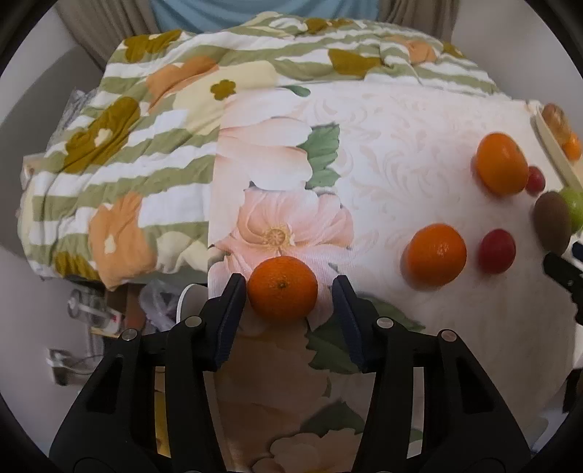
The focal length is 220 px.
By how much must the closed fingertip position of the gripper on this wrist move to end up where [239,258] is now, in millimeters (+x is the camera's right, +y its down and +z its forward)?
(-31, -13, 5)

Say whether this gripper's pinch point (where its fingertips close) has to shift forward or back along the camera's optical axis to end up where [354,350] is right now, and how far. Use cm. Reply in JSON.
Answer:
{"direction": "back", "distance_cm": 5.9}

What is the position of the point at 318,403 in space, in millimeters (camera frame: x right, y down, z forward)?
(16, 104, 97)

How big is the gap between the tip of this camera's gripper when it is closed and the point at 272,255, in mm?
19

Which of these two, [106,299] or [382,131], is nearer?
[382,131]

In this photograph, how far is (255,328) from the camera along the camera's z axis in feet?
0.391

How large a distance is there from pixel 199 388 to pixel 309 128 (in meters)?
0.186

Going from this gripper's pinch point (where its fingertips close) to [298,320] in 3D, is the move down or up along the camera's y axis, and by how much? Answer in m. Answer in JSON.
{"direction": "down", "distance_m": 0.021}

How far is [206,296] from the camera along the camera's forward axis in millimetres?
117

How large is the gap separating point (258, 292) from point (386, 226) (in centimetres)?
9.0

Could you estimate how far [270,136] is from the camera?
0.582 ft

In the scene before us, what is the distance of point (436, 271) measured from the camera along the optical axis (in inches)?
3.86

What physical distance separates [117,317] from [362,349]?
2.973ft

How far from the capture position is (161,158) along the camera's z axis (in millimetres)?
445

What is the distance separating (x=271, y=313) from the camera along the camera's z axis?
0.336 feet

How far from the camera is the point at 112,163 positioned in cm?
46.4

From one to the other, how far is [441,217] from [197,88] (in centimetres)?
59.8

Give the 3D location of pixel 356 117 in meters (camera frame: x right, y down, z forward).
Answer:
(0.060, -0.094, 0.180)

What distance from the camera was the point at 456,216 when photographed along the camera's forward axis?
13.4cm

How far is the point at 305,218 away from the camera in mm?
144

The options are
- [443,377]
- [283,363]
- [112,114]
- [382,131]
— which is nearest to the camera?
[443,377]

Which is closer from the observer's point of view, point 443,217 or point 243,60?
point 443,217

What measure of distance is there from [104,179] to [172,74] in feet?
1.216

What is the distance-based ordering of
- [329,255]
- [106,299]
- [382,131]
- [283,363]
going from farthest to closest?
[106,299] > [382,131] > [329,255] > [283,363]

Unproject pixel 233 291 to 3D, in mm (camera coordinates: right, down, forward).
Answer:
(-26, 31, 96)

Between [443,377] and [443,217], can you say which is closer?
[443,377]

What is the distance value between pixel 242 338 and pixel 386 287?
0.296 ft
